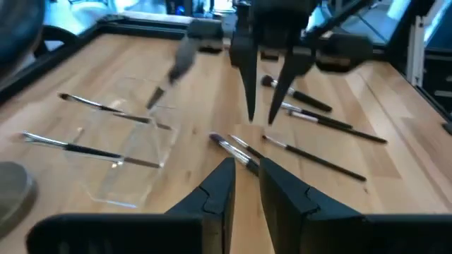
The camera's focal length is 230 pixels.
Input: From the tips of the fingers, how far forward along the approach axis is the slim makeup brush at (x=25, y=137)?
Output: about 7.1 inches
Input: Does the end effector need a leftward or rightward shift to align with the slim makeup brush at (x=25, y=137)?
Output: left
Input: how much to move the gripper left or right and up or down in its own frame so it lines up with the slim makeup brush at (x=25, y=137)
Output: 11.0 inches to the left, 2.2 inches down
